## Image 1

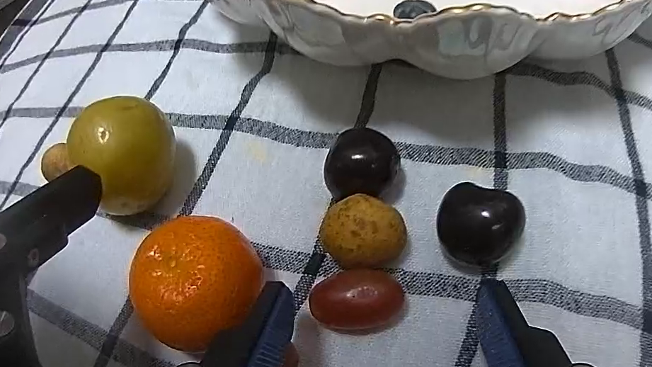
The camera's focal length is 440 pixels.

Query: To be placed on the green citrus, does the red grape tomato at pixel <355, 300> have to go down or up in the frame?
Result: up
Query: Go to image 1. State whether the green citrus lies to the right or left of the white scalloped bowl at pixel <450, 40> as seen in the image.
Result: left
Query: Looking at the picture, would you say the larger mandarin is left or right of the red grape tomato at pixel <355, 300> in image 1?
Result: left
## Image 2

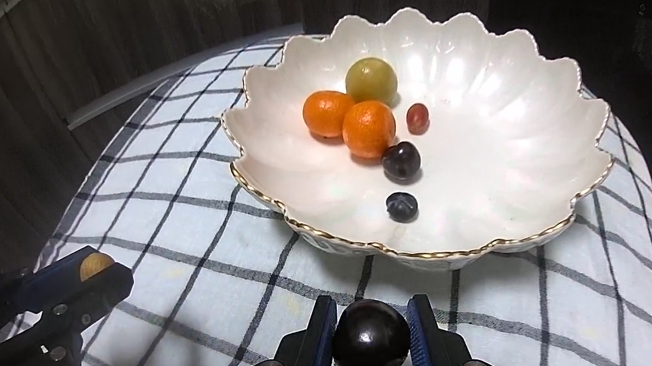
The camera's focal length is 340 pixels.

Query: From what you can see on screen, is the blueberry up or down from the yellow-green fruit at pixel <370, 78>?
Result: down
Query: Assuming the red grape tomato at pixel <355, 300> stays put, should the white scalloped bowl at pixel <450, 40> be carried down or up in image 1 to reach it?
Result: down
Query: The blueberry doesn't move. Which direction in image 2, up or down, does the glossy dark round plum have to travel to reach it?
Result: up
